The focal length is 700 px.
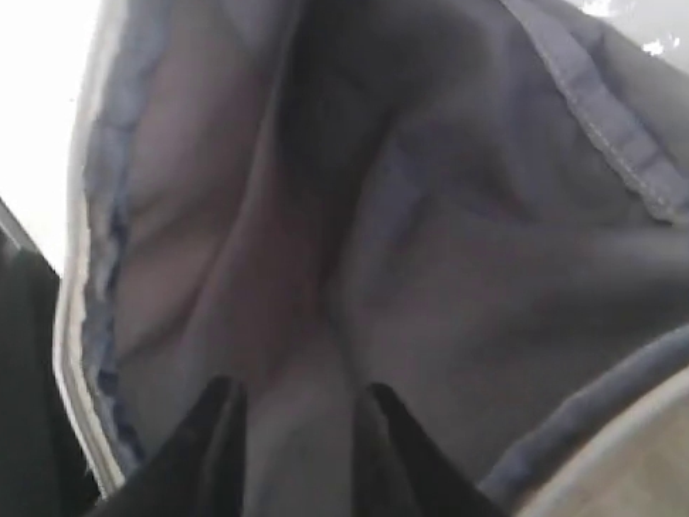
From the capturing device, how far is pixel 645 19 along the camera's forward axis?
23.7 centimetres

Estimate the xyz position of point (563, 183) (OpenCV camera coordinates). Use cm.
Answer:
(6.0, -2.1, 19.7)

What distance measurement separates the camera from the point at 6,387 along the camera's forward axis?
43.8cm

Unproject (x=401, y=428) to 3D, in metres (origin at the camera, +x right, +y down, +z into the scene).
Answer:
(0.008, 0.024, 0.100)

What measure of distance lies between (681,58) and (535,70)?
0.177 ft

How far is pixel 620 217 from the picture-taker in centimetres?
18.7

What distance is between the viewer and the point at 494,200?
8.20 inches

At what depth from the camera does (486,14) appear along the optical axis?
215mm

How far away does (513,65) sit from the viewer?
20.9 centimetres

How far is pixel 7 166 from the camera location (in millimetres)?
500

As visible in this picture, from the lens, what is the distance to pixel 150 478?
0.082 meters

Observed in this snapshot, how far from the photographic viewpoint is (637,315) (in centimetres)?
17.7

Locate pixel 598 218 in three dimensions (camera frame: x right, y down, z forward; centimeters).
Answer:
(6.7, -1.1, 19.0)

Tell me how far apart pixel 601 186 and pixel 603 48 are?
0.045 meters

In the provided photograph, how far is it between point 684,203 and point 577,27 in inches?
2.52

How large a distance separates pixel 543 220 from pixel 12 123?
0.446 meters

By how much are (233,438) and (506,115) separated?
141mm

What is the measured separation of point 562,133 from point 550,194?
18mm
